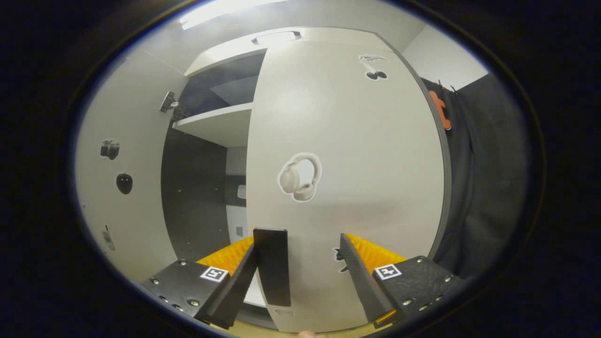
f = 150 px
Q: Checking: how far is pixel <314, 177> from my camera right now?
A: around 14.8 centimeters
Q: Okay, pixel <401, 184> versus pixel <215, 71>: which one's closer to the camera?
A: pixel <401, 184>
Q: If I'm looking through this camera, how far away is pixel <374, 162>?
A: around 14.3 centimeters
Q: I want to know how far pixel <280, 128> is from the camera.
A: around 15.6 centimeters
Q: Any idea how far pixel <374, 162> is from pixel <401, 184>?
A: around 4.3 centimeters
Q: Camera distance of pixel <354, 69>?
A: around 15.6 centimeters
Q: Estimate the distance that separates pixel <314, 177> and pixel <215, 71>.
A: around 36.0 centimeters
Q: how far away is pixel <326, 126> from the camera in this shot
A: around 15.2 centimeters
